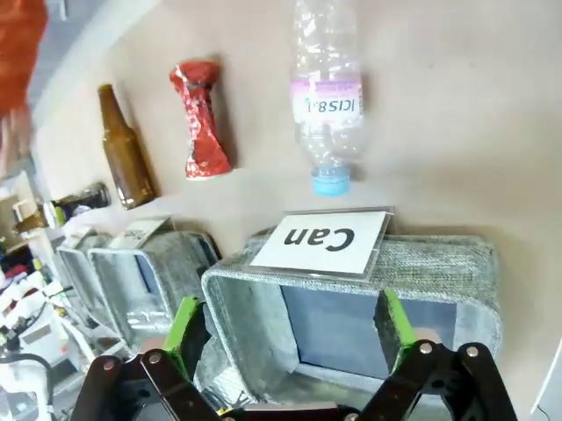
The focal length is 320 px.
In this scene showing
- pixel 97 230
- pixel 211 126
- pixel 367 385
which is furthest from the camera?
pixel 97 230

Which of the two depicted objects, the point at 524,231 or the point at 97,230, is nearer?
the point at 524,231

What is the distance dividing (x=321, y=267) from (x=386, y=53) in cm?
18.3

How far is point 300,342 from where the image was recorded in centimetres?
40.2

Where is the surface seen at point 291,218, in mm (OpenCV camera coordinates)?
(10, 1, 330)

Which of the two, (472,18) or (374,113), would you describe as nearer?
(472,18)

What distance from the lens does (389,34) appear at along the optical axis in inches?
8.53

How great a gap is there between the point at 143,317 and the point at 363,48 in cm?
61.5

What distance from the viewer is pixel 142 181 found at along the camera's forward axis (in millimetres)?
443

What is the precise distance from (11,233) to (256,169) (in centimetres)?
238.0

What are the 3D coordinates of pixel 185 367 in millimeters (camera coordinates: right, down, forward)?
(-36, 55, 106)

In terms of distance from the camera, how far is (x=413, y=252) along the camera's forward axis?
0.237 m

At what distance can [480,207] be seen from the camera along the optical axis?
22.8 cm

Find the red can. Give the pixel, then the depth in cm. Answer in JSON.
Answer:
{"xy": [203, 118], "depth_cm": 30.8}

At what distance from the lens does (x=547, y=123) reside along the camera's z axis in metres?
0.172

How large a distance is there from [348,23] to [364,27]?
14 mm

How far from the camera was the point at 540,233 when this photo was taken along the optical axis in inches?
7.97

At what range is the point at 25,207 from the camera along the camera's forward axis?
1700mm
